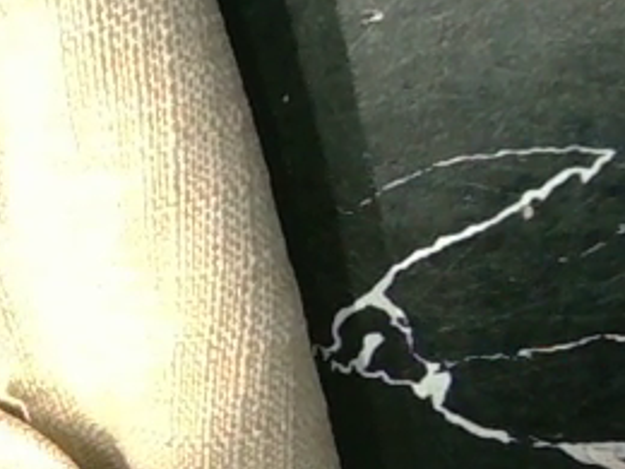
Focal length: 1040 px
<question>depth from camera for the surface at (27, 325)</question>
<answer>About 0.131 metres from the camera.</answer>
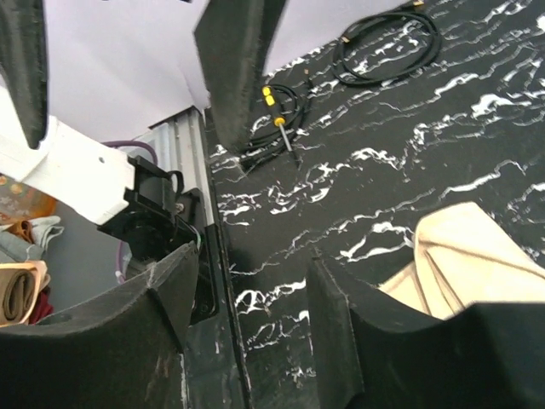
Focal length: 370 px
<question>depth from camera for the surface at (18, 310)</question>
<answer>About 0.502 metres from the camera.</answer>
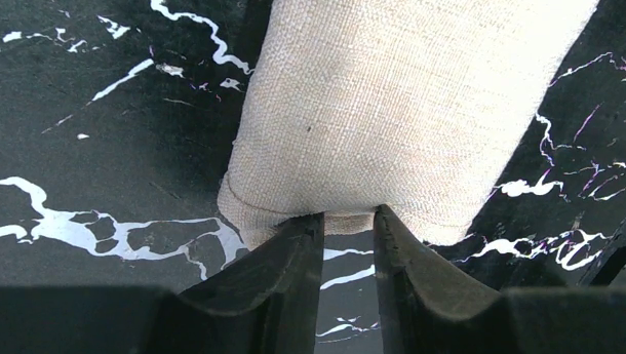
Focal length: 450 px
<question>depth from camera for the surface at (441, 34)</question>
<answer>About 0.102 metres from the camera.</answer>
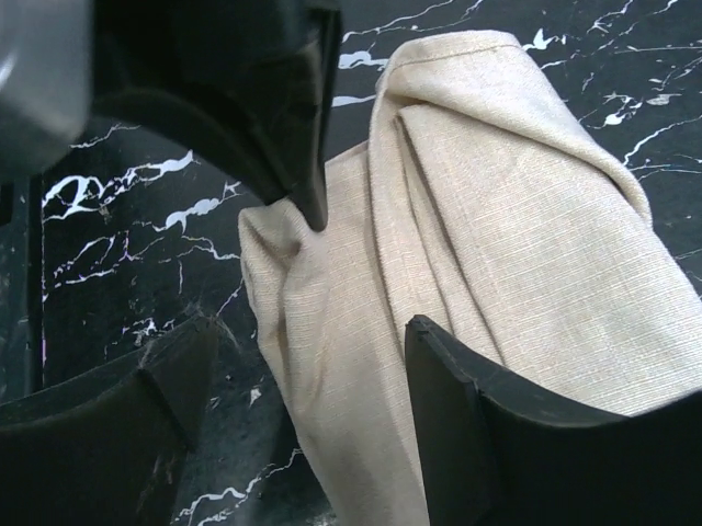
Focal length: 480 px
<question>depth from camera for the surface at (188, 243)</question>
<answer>About 0.226 metres from the camera.</answer>
